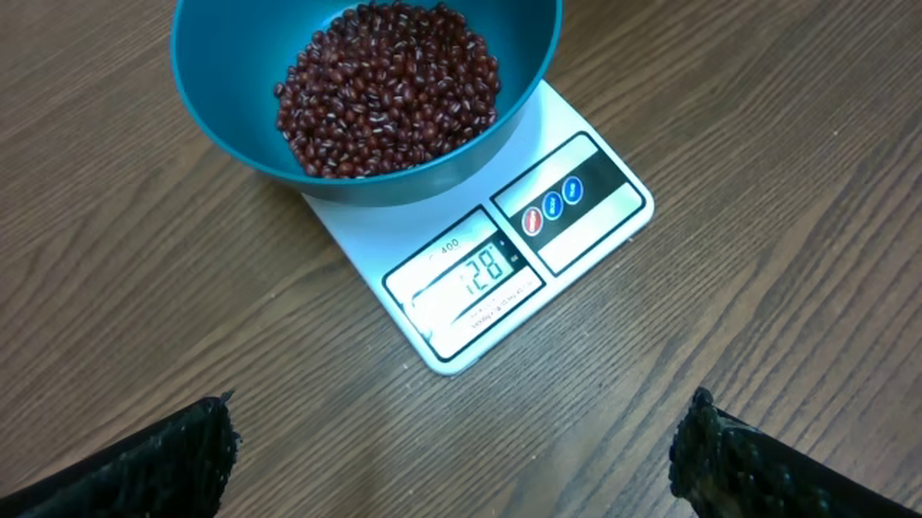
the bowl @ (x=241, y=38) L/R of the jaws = left
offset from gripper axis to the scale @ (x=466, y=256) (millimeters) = right: 2 and down: 35
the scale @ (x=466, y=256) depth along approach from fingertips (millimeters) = 153
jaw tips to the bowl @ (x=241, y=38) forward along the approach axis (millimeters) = 189
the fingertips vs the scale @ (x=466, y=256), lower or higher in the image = lower
